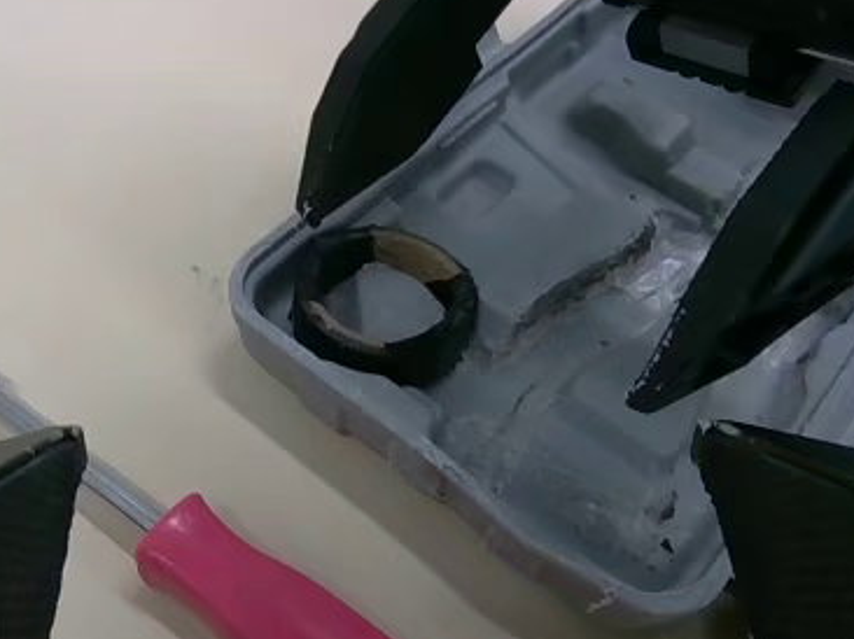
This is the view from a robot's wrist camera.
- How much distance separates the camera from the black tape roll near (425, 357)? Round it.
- I'd say 20 centimeters.
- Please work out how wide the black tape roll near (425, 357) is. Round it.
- About 4 centimeters.
